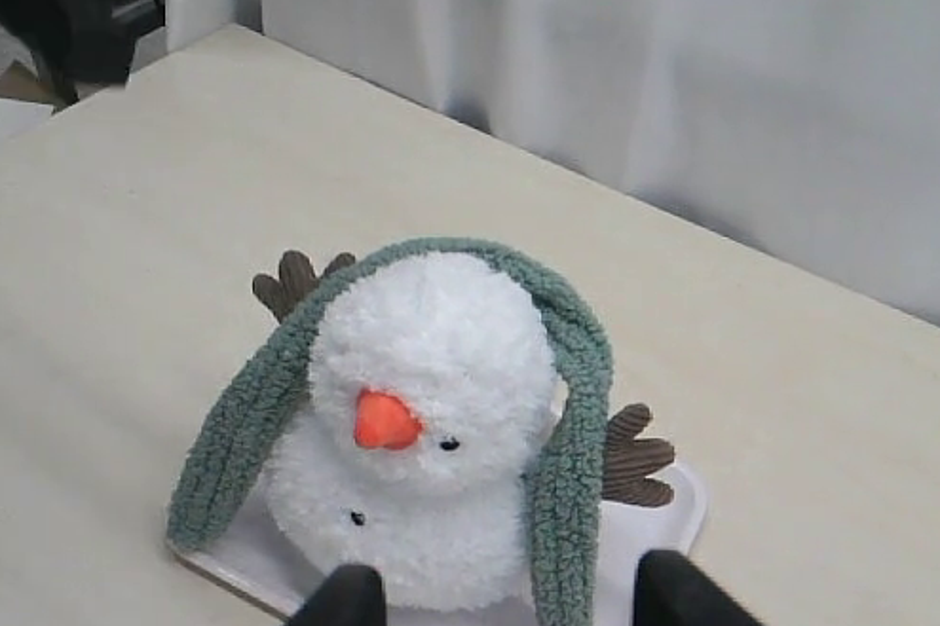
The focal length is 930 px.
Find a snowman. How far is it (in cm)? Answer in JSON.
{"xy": [395, 431], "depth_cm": 33.6}
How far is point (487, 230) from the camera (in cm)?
69.2
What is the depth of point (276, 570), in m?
0.50
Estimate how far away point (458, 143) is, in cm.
76.1
